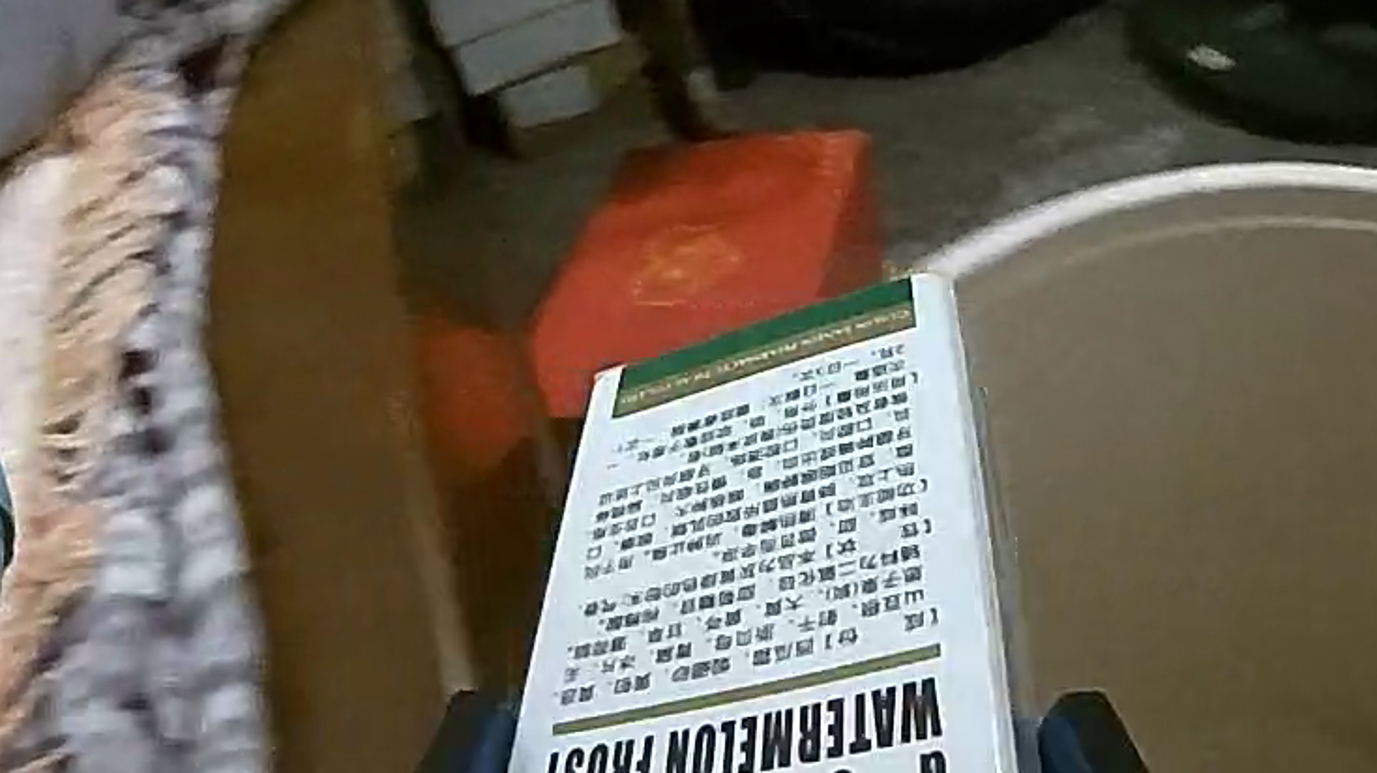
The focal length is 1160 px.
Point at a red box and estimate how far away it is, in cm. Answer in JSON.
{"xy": [710, 236], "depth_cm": 86.5}
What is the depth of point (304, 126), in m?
0.414
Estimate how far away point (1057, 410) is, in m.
0.293
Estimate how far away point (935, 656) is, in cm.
9.8
